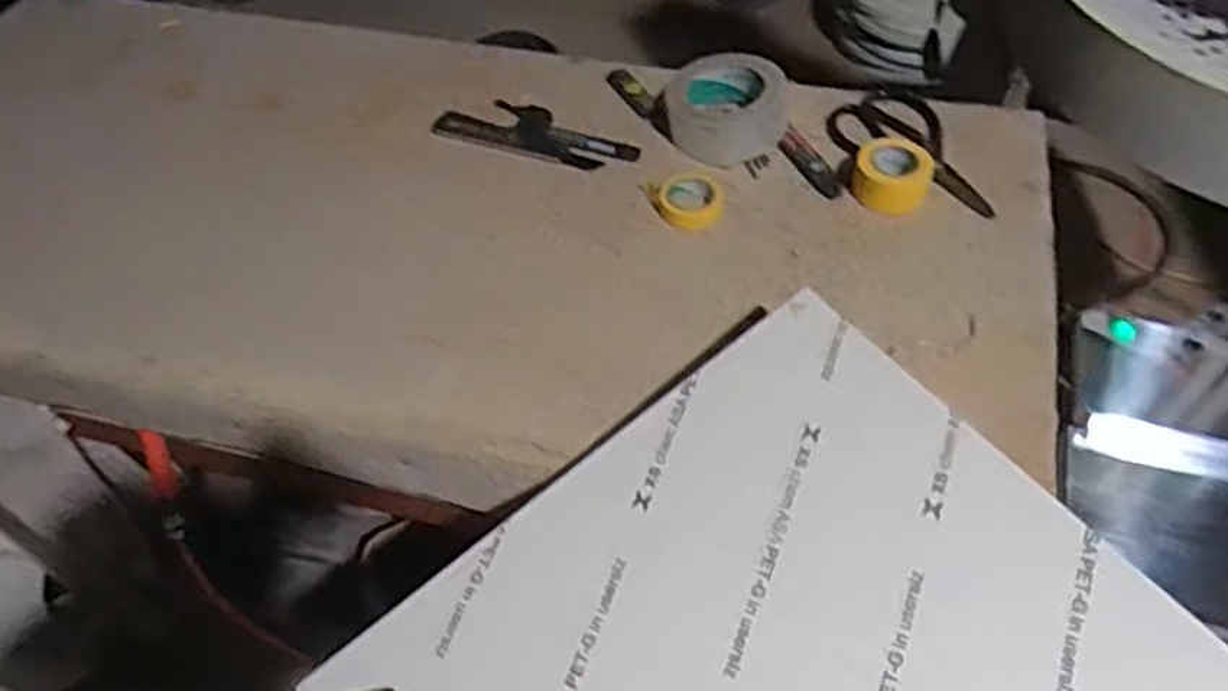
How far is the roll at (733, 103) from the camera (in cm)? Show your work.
Edge pixels: (664, 109), (788, 109)
True span across the view ≈ 12.2 cm
Span in pixels = 788 - 664 = 124 px
Focal length ≈ 890 px
Distance from the camera = focal length · true span / span in pixels = 890 · 12.2 / 124 = 87.6 cm
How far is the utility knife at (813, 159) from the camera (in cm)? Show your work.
Edge pixels: (783, 135), (840, 196)
True span across the view ≈ 8.0 cm
Span in pixels = √((840 - 783)² + (196 - 135)²) = 83 px
Distance from the camera = focal length · true span / span in pixels = 890 · 8.0 / 83 = 85.8 cm
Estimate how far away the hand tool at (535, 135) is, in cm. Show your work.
Edge pixels: (446, 111), (639, 158)
True span across the view ≈ 19.8 cm
Span in pixels = √((639 - 446)² + (158 - 111)²) = 199 px
Distance from the camera = focal length · true span / span in pixels = 890 · 19.8 / 199 = 88.6 cm
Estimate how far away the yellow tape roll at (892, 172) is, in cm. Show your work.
Edge pixels: (850, 176), (934, 176)
True span across the view ≈ 7.6 cm
Span in pixels = 934 - 850 = 84 px
Distance from the camera = focal length · true span / span in pixels = 890 · 7.6 / 84 = 80.5 cm
